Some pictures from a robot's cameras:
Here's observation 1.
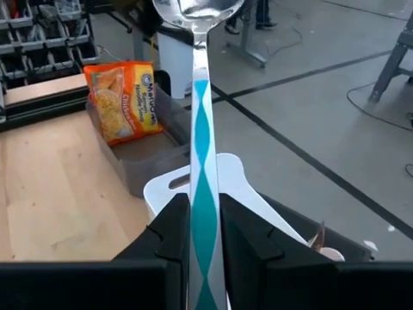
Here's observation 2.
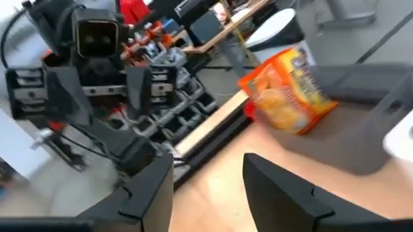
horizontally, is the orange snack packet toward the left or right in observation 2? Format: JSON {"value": "right"}
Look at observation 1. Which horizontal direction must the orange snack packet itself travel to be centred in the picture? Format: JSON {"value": "right"}
